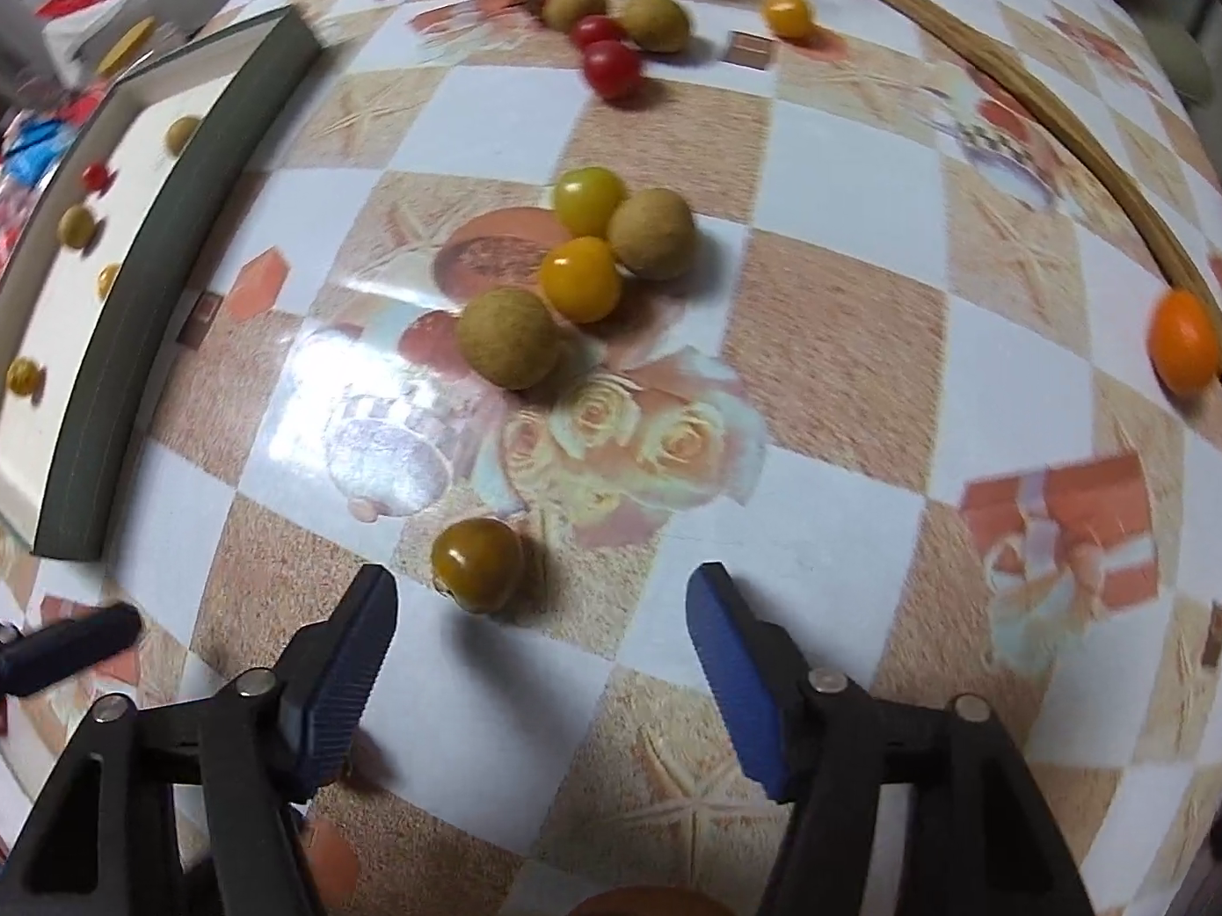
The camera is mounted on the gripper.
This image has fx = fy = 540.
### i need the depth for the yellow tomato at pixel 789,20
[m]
0.149 m or so.

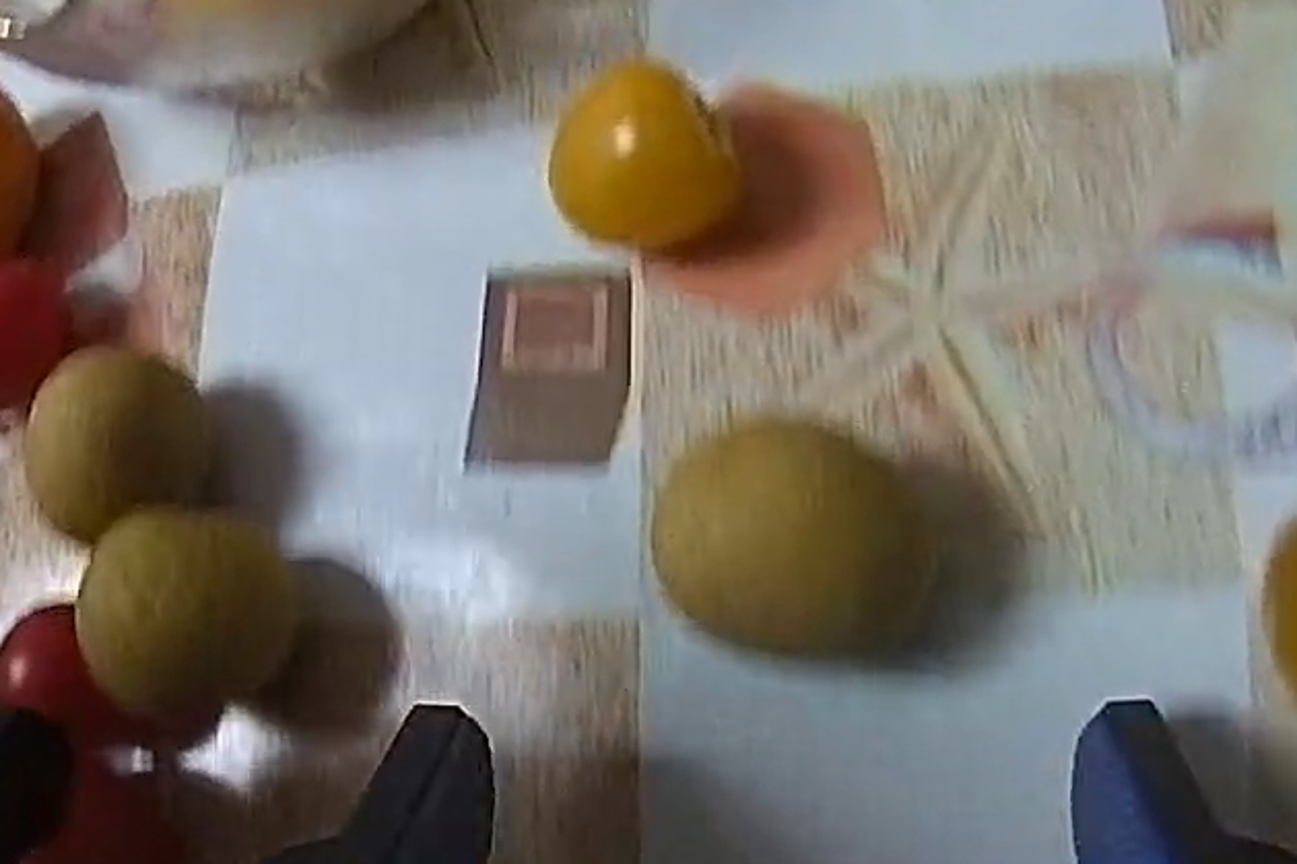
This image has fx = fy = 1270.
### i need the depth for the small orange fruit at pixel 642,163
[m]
0.138 m or so.

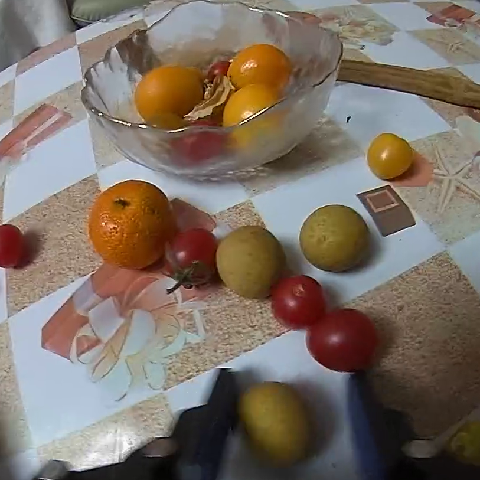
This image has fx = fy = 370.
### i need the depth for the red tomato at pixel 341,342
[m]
0.116 m or so.

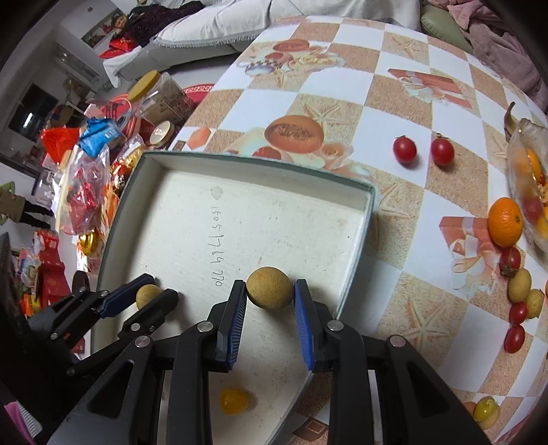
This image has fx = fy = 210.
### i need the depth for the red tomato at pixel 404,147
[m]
0.119 m or so.

